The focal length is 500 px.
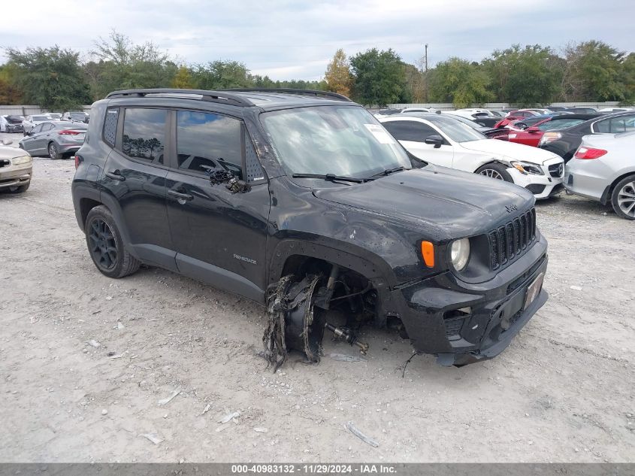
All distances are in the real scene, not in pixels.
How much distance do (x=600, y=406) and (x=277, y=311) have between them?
221 cm

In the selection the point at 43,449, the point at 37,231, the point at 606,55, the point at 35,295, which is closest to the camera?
the point at 43,449

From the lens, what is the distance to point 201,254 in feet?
13.9

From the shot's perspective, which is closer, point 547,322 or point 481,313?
point 481,313

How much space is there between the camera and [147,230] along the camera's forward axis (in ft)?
15.4

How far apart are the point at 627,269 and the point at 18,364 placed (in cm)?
615

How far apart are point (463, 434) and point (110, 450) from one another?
208cm

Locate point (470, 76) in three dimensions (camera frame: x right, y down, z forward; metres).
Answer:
(16.70, -17.60, 54.25)

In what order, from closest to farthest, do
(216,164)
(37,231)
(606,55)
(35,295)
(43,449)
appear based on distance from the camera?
(43,449), (216,164), (35,295), (37,231), (606,55)

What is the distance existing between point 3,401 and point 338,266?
244 centimetres

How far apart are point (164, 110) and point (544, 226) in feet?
19.5

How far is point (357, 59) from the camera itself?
6159 cm

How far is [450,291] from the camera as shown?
3.07 metres

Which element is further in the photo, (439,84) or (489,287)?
(439,84)

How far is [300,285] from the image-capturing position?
3.65 meters

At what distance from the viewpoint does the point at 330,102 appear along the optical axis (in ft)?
15.1

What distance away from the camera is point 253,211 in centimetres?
374

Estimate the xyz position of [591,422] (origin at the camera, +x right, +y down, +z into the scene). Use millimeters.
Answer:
(1683, 1133, 3064)

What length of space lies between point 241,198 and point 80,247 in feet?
13.1

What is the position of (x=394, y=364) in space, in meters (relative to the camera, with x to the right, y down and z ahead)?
(0.58, 0.95, 3.74)

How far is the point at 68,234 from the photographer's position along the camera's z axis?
24.4ft

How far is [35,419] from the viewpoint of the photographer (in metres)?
3.16

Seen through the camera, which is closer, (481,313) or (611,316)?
(481,313)
